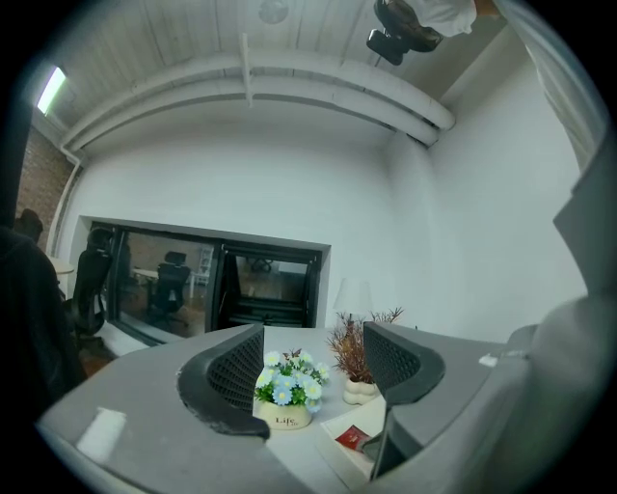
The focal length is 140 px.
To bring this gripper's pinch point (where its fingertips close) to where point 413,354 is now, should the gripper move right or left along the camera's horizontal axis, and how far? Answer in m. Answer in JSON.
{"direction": "right", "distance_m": 0.033}

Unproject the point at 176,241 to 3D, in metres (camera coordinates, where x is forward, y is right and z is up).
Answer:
(1.169, -1.340, 0.060)

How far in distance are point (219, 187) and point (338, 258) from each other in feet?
3.540

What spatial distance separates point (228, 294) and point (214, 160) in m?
1.256

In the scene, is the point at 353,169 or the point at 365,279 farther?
the point at 353,169

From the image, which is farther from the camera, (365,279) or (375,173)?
(375,173)

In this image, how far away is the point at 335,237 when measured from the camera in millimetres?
1062

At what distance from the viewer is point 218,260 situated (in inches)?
44.82

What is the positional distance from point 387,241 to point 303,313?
3.297 ft

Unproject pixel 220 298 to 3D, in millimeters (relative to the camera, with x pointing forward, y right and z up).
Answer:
(1138, -793, -455)

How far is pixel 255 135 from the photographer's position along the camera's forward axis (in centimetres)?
113.1

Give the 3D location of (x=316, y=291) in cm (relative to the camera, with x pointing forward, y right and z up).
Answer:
(119.9, 6.2, -37.6)

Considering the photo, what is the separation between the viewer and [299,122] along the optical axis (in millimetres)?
1172

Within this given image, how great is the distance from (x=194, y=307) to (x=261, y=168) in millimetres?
1407

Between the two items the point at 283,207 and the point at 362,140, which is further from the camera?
the point at 362,140

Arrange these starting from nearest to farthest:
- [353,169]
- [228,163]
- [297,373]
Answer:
[297,373]
[228,163]
[353,169]

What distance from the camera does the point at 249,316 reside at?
133.0 centimetres

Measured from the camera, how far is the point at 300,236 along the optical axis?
1.024 meters

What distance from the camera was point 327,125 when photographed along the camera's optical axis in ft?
3.911

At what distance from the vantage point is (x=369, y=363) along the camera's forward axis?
0.075m

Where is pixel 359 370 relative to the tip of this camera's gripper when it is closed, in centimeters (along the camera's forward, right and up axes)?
(16.5, 11.0, -23.8)

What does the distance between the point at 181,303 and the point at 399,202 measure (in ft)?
7.330

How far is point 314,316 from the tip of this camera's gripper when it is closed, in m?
1.185

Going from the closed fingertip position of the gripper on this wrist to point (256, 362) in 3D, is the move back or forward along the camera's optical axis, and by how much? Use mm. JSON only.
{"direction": "back", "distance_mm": 36}

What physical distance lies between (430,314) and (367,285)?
499mm

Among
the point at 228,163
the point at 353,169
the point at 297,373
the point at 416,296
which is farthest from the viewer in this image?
the point at 353,169

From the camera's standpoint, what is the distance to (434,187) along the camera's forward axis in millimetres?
878
